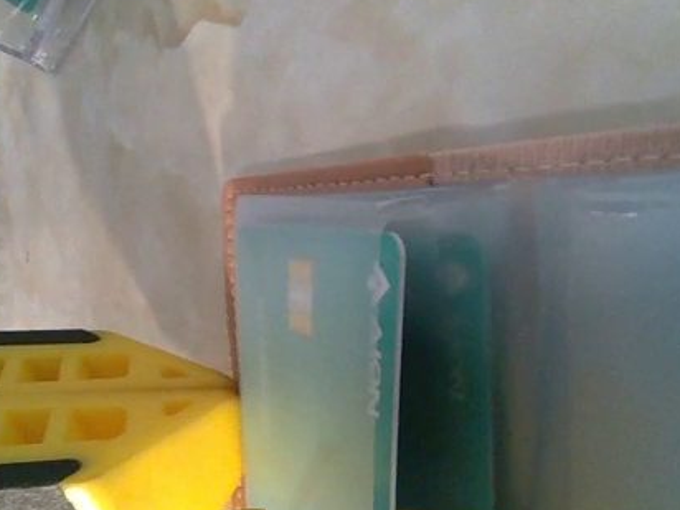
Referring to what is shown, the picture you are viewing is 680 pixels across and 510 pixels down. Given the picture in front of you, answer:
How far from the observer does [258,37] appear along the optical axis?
0.421 feet

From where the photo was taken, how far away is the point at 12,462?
0.100 meters

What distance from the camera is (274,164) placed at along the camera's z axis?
12.6cm

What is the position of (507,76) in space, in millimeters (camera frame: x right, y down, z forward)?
(22, -23, 87)

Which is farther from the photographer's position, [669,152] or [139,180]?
[139,180]

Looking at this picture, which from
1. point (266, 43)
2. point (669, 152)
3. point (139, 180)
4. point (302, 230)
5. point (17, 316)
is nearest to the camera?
point (669, 152)

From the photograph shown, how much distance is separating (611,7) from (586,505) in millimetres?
57

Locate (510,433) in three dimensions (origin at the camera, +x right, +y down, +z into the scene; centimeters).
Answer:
(2.2, 2.3, 8.2)

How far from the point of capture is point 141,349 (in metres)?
0.137

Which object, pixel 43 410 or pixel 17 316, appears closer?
pixel 43 410

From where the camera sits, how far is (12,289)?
277 mm

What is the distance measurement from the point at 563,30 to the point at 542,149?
0.014m

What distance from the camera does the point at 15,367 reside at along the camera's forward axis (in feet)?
0.413

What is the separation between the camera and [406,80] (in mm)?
100

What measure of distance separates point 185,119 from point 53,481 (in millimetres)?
87

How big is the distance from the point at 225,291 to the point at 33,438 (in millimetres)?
48

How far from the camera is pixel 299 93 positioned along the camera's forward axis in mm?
120

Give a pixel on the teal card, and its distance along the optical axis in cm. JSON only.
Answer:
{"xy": [312, 441], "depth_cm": 9.6}
